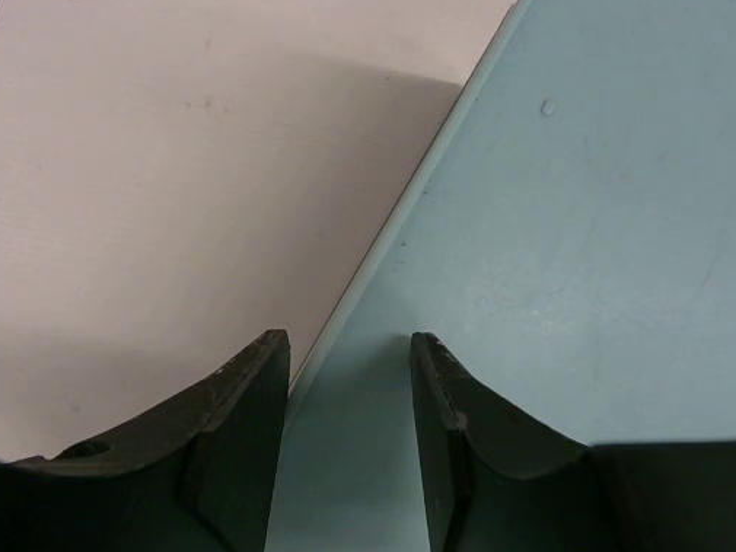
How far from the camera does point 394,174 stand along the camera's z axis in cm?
32.6

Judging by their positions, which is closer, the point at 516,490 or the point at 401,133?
the point at 516,490

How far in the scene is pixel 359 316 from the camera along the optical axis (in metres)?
0.151

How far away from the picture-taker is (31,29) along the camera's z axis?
32.0 cm

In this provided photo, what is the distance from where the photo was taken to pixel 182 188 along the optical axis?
31.4 cm

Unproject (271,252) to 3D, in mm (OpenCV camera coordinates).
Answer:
(-53, -13, 314)

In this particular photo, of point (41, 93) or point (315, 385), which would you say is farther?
point (41, 93)

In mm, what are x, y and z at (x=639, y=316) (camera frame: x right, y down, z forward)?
(76, 12, 158)

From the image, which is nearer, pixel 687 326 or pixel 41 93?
pixel 687 326

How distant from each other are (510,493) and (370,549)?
114 millimetres

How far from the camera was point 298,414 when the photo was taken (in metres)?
0.148

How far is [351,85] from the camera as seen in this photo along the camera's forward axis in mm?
331

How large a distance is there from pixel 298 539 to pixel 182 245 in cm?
20.2

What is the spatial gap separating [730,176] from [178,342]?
0.845 feet

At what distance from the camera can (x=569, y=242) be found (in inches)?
6.21

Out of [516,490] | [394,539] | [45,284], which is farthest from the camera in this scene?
[45,284]

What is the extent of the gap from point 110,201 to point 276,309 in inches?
4.20

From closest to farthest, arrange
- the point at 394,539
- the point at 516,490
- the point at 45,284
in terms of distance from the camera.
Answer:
the point at 516,490 < the point at 394,539 < the point at 45,284

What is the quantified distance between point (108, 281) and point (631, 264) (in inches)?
10.12

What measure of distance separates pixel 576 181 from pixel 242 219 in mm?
201

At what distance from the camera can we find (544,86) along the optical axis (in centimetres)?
16.0

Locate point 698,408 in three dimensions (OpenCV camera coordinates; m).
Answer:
(0.094, 0.038, 0.159)

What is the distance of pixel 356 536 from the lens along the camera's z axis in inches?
5.75
